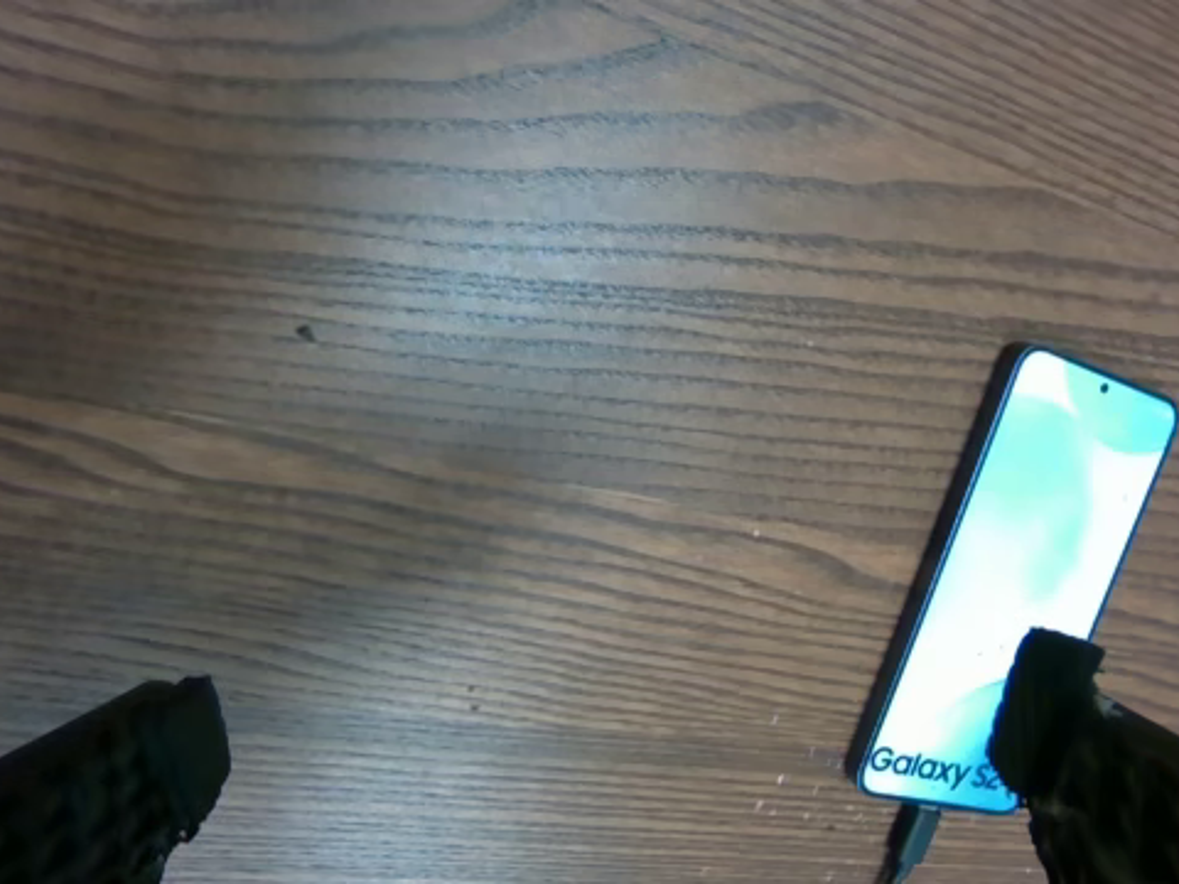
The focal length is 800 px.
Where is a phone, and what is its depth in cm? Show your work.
Location: (1069, 438)
Edges: (932, 803), (1096, 369)
Size in the image = sqrt((1096 - 932)^2 + (803 - 369)^2) = 464 px
Actual size ≈ 15.5 cm
Distance = focal length * actual size / size in the image = 800 * 15.5 / 464 = 26.7 cm
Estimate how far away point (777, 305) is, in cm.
22.6
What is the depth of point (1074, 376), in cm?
25.2
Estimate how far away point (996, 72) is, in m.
0.23
